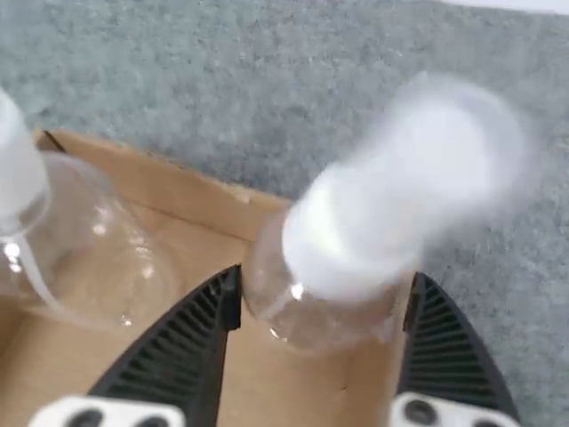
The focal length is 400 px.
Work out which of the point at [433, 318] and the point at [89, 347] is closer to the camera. The point at [433, 318]
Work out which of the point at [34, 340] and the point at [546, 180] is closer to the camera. The point at [34, 340]
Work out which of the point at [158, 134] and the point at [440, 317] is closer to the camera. The point at [440, 317]
